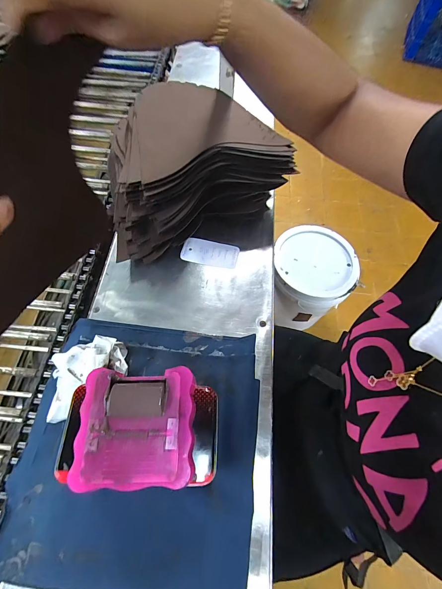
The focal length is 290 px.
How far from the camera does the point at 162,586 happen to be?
0.305 metres

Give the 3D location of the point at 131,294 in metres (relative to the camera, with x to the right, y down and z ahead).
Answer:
(-0.150, 0.000, 0.482)

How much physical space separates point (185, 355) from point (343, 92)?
0.378 m

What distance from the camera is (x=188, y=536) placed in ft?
1.059

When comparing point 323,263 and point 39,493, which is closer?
point 39,493

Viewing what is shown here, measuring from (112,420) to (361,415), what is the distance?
23.7 centimetres

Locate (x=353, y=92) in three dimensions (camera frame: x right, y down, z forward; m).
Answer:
(0.139, -0.212, 0.300)

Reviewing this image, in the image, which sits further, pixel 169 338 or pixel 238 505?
pixel 169 338

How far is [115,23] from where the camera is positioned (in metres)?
0.177

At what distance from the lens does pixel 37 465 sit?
13.96 inches

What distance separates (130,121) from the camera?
513 millimetres

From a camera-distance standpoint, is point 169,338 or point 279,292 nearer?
point 169,338

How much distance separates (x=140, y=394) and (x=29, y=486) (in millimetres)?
203

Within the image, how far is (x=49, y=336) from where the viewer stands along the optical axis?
0.463 metres

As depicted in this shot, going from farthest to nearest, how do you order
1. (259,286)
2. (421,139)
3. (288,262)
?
(288,262)
(259,286)
(421,139)

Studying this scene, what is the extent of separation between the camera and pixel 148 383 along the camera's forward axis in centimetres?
29.6

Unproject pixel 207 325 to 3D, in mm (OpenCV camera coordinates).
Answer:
(-22, 50, 464)

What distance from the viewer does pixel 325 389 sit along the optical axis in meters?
0.437

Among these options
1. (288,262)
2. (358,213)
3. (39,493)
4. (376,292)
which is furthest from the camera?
(358,213)

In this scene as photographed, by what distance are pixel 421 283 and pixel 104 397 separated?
12.55 inches

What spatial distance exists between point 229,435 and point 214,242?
327 mm

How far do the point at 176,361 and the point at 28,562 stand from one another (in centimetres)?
26.3

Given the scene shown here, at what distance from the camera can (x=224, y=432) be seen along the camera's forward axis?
381 millimetres
